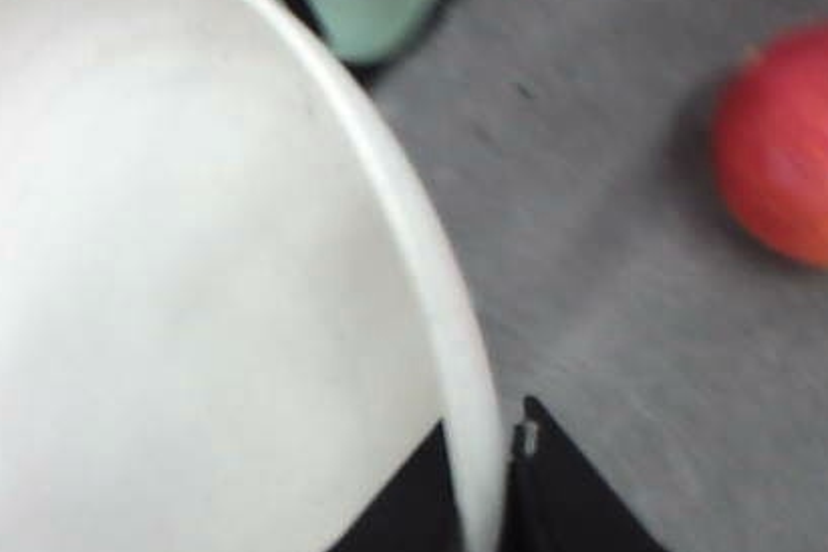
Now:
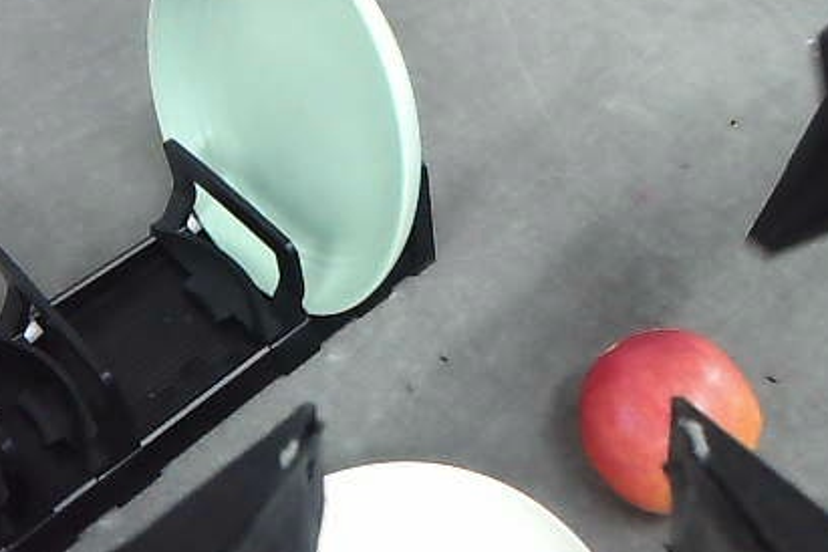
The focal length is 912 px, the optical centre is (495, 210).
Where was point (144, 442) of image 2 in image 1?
hidden
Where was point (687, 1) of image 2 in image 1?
out of view
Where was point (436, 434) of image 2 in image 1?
[527, 190]
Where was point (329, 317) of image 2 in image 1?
[371, 58]
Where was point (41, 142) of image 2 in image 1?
out of view
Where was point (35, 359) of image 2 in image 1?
hidden
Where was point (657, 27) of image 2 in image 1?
out of view
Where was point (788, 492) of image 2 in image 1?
on the gripper
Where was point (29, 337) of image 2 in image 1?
hidden
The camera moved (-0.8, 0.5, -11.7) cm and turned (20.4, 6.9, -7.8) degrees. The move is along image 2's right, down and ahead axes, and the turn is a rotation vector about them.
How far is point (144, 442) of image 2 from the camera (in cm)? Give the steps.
In image 1: hidden, so can't triangulate
Depth ~ 42.9 cm
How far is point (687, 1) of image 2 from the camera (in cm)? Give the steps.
In image 1: out of view, so can't triangulate
Depth ~ 67.4 cm
